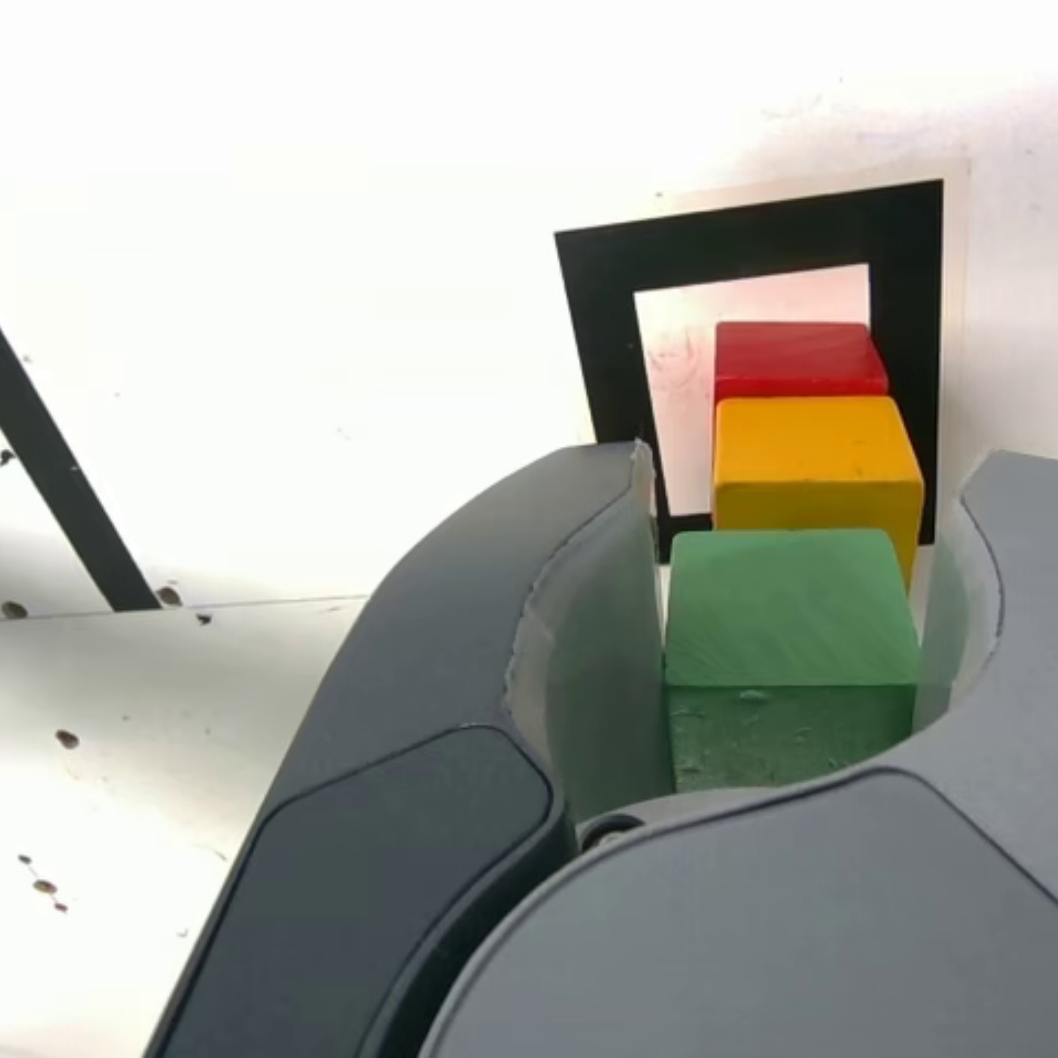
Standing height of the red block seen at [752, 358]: 39 mm.
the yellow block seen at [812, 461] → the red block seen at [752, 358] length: 46 mm.
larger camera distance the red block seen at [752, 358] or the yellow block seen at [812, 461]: The red block.
